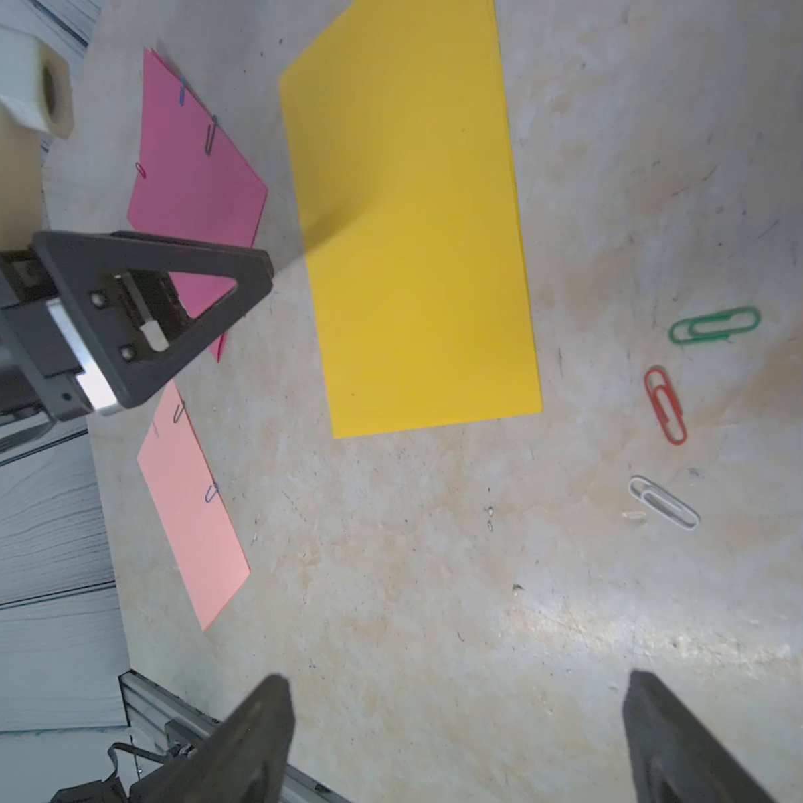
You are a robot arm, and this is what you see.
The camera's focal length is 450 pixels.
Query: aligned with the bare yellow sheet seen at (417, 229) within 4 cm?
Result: No.
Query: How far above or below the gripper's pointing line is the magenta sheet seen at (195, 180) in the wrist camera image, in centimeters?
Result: 9 up
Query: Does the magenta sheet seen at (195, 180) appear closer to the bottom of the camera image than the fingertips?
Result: No.
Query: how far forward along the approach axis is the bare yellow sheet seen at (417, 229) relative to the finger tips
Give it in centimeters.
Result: 18
